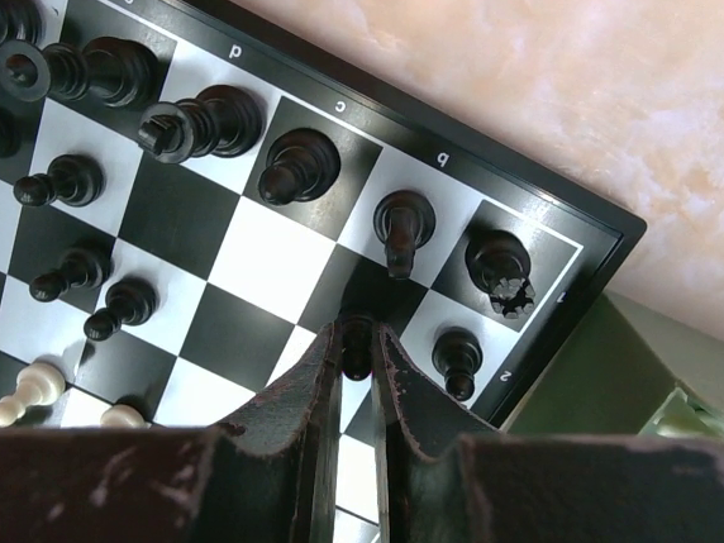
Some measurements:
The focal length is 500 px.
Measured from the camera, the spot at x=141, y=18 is 5.2 inches away.
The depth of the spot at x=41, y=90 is 4.2 inches.
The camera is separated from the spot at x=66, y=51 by 4.4 inches.
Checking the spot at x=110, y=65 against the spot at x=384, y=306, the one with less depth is the spot at x=110, y=65.
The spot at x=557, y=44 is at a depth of 5.4 inches.
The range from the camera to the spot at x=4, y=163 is 6.0 inches.
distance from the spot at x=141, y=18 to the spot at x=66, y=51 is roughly 1.2 inches
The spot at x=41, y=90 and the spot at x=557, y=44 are 5.2 inches apart.
